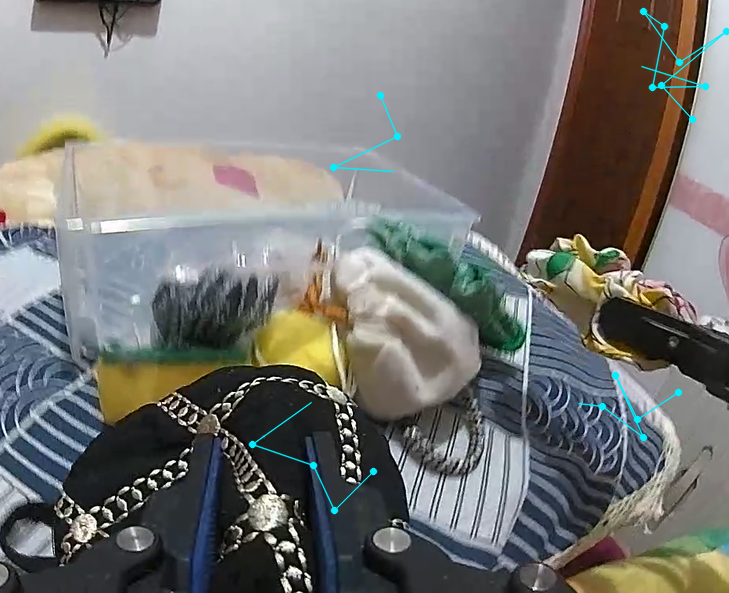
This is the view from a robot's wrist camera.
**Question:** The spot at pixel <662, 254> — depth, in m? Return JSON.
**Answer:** {"estimate_m": 1.207}

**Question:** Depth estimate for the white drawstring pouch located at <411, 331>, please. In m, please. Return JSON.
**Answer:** {"estimate_m": 0.209}

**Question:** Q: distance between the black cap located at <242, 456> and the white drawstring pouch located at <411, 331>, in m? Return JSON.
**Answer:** {"estimate_m": 0.112}

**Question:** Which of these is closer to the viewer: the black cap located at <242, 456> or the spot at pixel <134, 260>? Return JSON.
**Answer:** {"estimate": "black cap located at <242, 456>"}

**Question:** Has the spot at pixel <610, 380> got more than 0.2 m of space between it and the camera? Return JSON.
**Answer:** {"estimate": true}

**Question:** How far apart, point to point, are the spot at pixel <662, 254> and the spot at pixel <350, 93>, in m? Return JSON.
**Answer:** {"estimate_m": 1.210}

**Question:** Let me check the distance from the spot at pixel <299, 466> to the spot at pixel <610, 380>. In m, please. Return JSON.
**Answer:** {"estimate_m": 0.277}

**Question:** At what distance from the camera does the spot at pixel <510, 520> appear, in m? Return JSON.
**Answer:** {"estimate_m": 0.191}

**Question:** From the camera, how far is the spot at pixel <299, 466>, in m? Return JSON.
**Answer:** {"estimate_m": 0.112}

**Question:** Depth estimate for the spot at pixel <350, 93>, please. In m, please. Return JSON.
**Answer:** {"estimate_m": 1.703}

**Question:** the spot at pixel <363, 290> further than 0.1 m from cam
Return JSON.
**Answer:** {"estimate": true}

